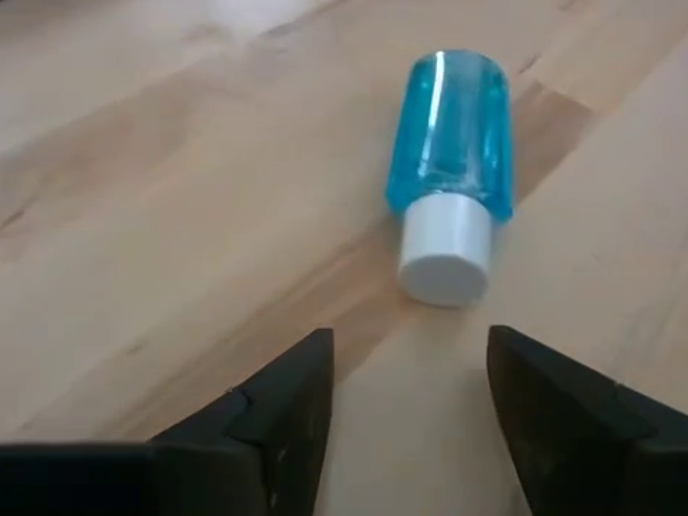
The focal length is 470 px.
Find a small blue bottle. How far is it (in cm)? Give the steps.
Pixel: (449, 182)
Edge pixels: (388, 178), (512, 178)
Span in pixels = 512 - 388 = 124 px
Real span ≈ 3.4 cm
Depth = focal length · real span / span in pixels = 470 · 3.4 / 124 = 12.9 cm
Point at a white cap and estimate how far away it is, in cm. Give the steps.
Pixel: (446, 252)
Edge pixels: (440, 304), (452, 194)
Span in pixels = √((452 - 440)² + (304 - 194)²) = 111 px
Real span ≈ 2.8 cm
Depth = focal length · real span / span in pixels = 470 · 2.8 / 111 = 11.9 cm
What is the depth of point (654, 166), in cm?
16.1
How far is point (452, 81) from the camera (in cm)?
14.4
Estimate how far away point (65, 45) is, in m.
0.182
